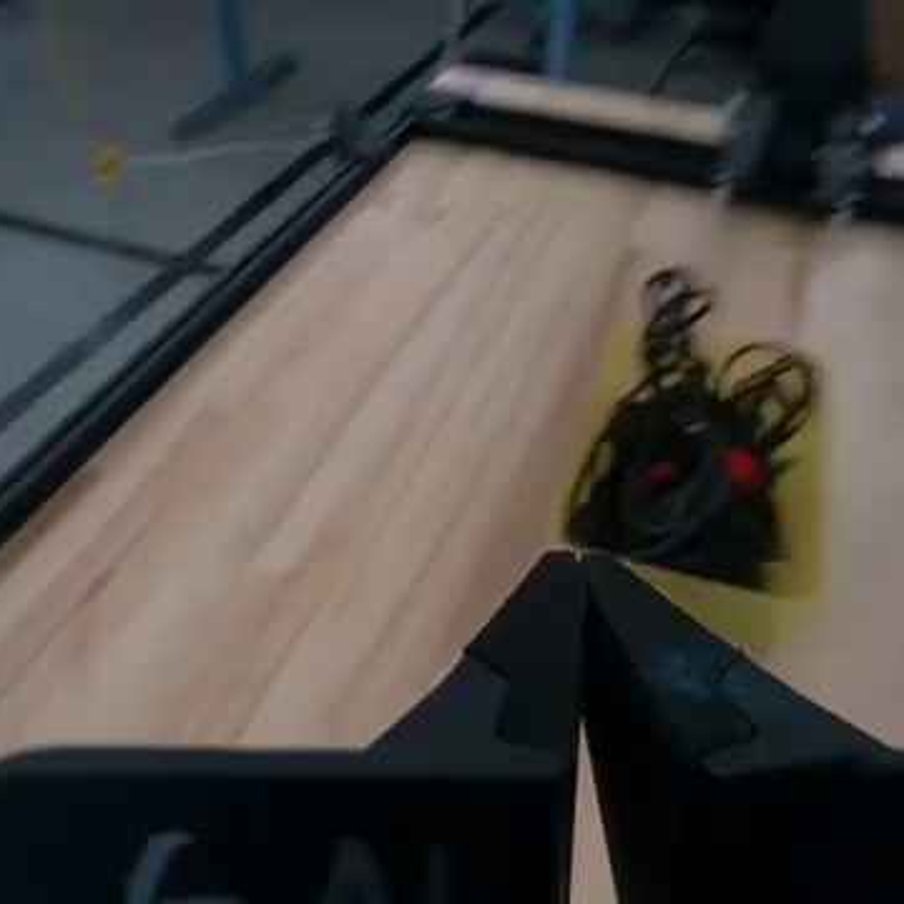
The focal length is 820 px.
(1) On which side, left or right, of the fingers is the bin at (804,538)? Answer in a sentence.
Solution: With respect to the fingers, the bin at (804,538) is located on the right.
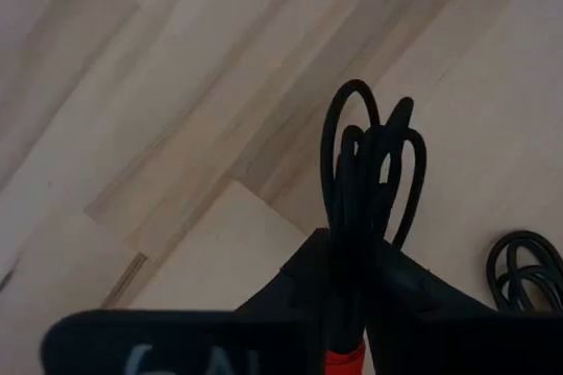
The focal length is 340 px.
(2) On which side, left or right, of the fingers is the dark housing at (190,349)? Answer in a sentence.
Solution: With respect to the fingers, the dark housing at (190,349) is located on the left.
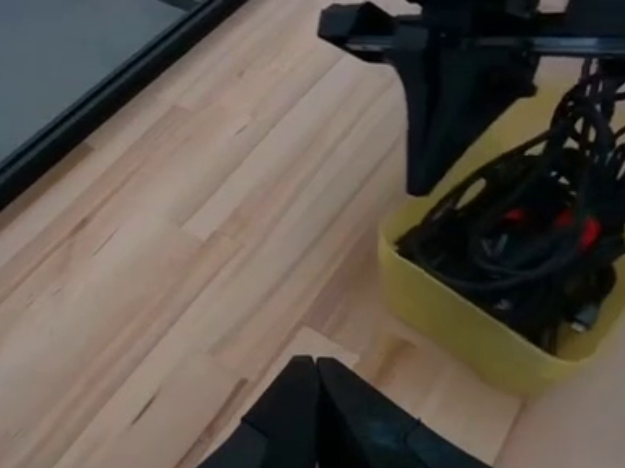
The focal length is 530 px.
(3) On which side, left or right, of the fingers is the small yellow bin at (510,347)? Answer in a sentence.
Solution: With respect to the fingers, the small yellow bin at (510,347) is located on the right.
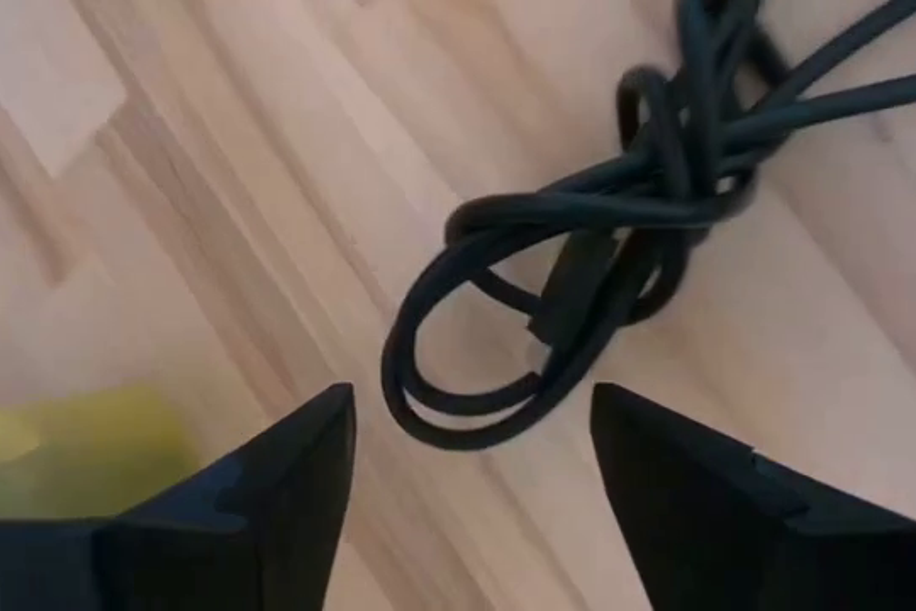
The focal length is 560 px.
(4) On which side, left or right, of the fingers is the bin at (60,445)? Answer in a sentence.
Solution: With respect to the fingers, the bin at (60,445) is located on the left.
